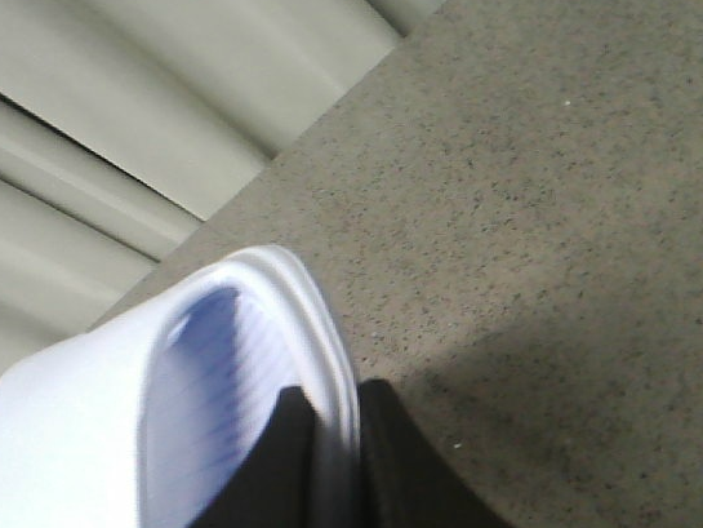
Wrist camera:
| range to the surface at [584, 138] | 34.9cm |
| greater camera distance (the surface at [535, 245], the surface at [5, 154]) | the surface at [5, 154] |
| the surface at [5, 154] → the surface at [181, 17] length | 20.2cm |
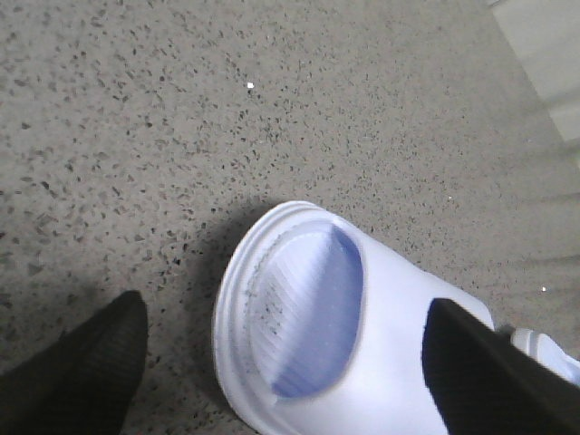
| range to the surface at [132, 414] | 14.1cm |
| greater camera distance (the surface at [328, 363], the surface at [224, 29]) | the surface at [224, 29] |
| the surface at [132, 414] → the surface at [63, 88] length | 10.7cm |
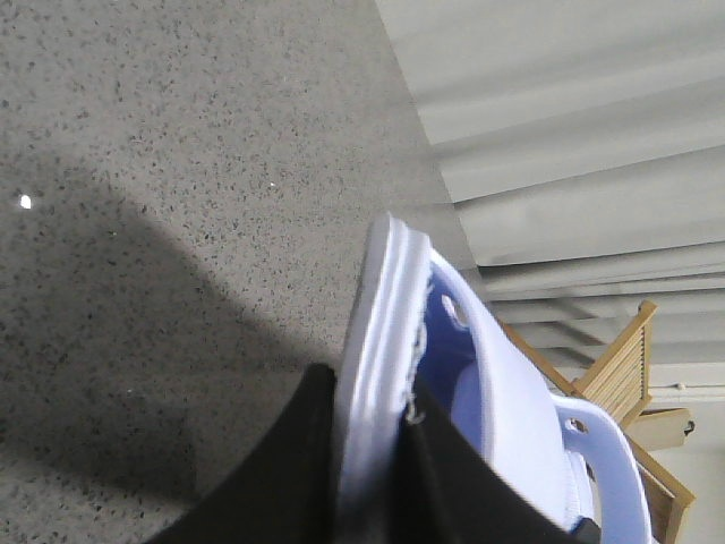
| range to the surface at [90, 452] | 20.9cm |
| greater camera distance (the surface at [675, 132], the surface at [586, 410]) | the surface at [675, 132] |
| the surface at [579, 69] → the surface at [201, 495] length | 58.3cm |
